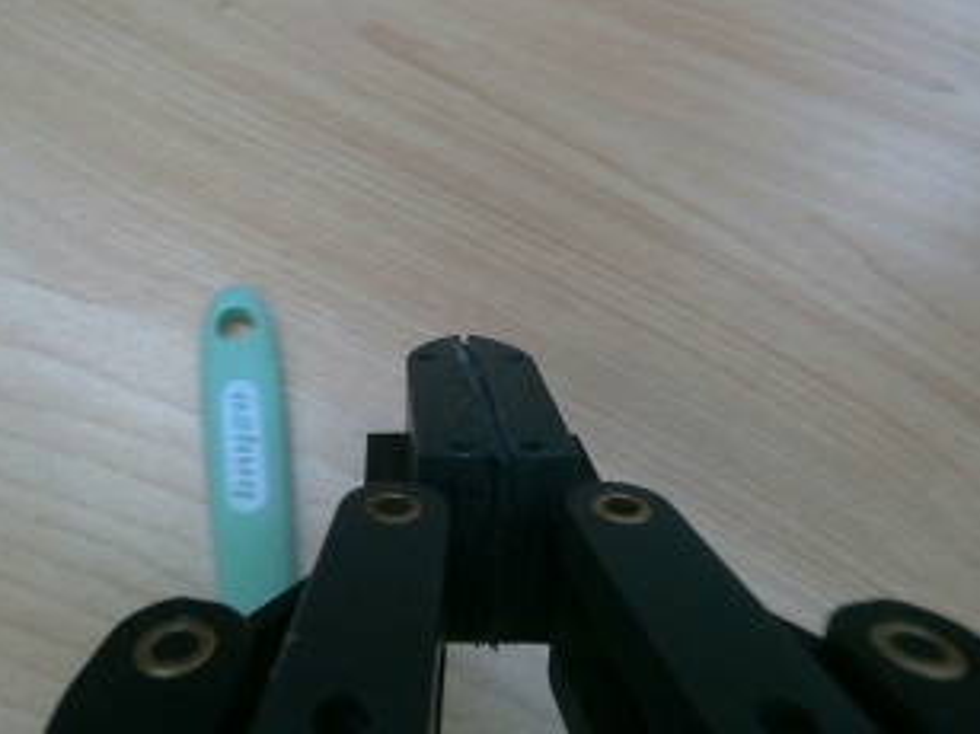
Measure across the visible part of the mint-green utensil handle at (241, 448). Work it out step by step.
Physical size ≈ 1.5 cm
Edge pixels: (204, 452), (287, 445)
Size in the image = √((287 − 204)² + (452 − 445)²) = 83 px
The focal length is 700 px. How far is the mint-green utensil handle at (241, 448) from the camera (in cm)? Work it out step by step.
Depth = focal length × physical size ÷ size in the image = 700 × 1.5 ÷ 83 = 12.7 cm
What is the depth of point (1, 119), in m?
0.16
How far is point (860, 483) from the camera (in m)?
0.14
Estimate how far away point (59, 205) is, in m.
0.15
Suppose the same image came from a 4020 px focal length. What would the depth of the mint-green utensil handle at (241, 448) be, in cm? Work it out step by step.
Depth = focal length × physical size ÷ size in the image = 4020 × 1.5 ÷ 83 = 72.7 cm
